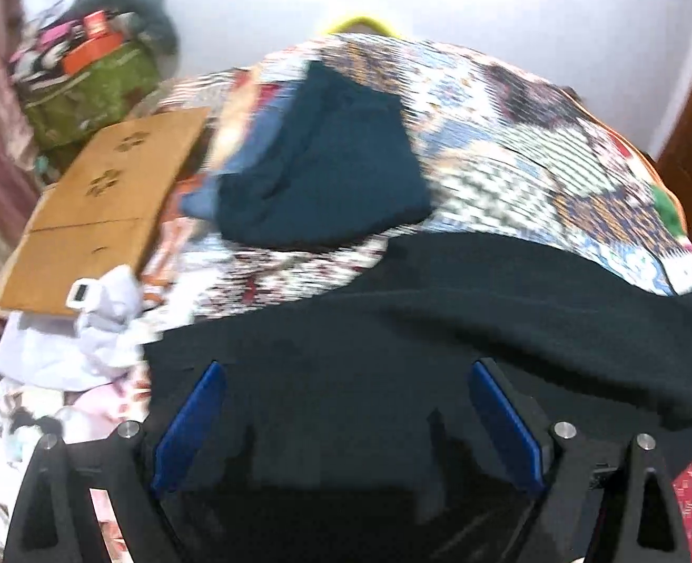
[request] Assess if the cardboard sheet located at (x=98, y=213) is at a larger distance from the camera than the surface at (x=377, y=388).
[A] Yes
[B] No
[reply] [A]
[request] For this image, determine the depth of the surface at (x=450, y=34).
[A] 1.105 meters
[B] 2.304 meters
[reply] [A]
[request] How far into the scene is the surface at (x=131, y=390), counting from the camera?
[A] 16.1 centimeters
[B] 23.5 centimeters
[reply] [B]
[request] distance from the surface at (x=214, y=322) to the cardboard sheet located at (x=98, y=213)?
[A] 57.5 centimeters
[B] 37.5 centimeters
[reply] [B]
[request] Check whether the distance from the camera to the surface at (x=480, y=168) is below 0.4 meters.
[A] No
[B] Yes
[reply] [B]
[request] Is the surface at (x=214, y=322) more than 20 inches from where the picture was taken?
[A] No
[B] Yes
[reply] [A]
